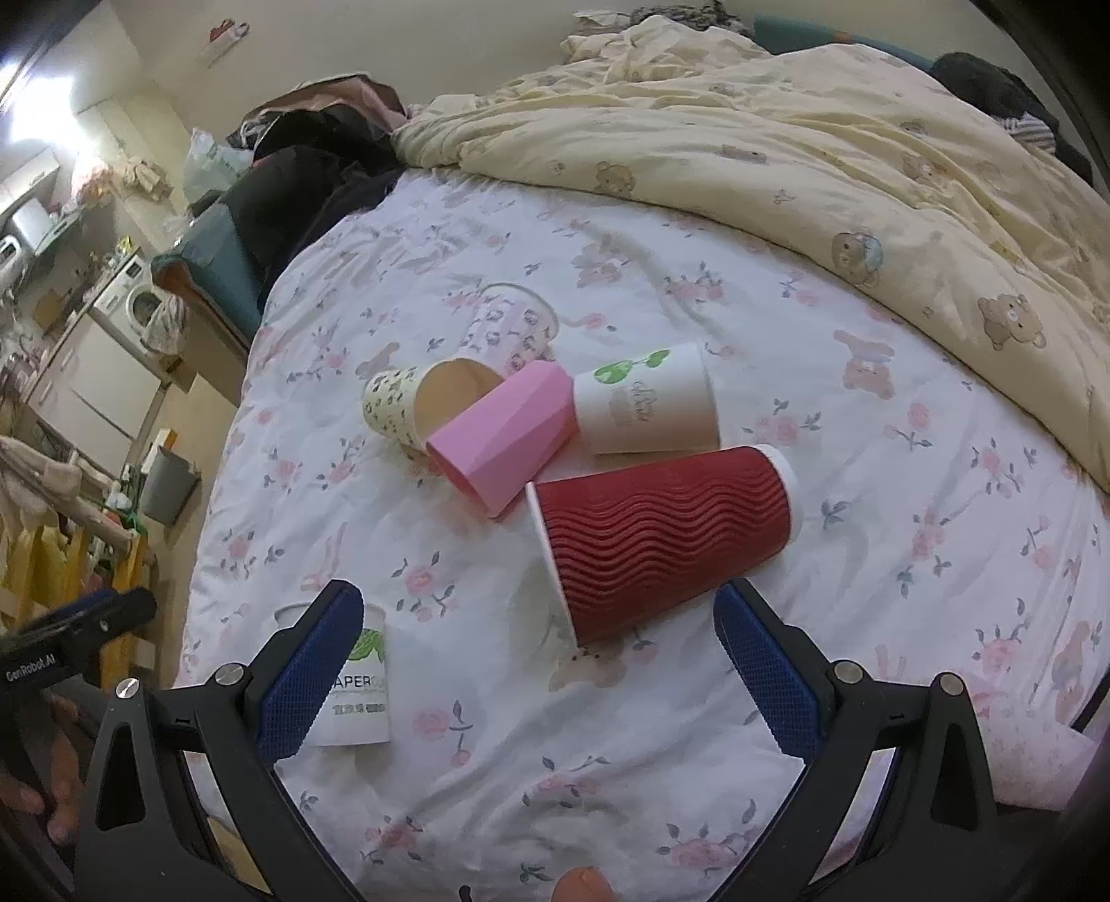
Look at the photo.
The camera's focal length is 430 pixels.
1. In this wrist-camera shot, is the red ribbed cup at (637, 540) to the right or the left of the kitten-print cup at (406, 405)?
right
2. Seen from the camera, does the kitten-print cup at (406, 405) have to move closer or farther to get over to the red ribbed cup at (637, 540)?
closer
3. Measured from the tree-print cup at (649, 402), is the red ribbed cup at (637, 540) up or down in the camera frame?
down
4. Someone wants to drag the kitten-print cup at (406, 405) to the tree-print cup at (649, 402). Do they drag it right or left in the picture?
right
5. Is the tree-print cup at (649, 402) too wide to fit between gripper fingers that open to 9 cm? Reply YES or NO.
NO
